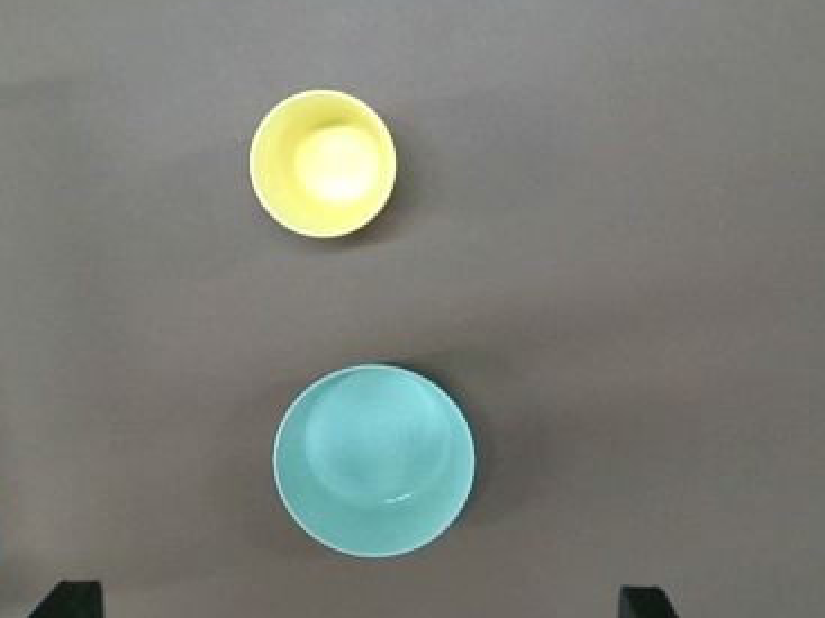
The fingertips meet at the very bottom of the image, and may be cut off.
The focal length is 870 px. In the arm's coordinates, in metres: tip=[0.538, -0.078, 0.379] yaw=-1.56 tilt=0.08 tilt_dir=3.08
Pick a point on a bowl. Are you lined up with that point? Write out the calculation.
Bowl: at (376, 441)
Where the gripper would land: (407, 266)
Gap right in the picture ≈ -0.023 m
Gap up in the picture ≈ -0.113 m
Picture right, in the arm's axes = (cos(yaw), sin(yaw)) = (cos(-1.56), sin(-1.56)) = (0.011, -1.000)
Picture up, in the arm's axes = (-sin(yaw), cos(yaw)) = (1.000, 0.011)
Move = gap right × picture right + gap up × picture up = -0.023 × (0.011, -1.000) + (-0.113) × (1.000, 0.011) = (-0.113, 0.022) m
New position = tip + move = (0.538, -0.078) + (-0.113, 0.022) = (0.425, -0.056) m
Length of the move = √((-0.113)² + 0.022²) = 0.115 m
Lined up (within 0.02 m)? 0.115 ≥ 0.02, so no
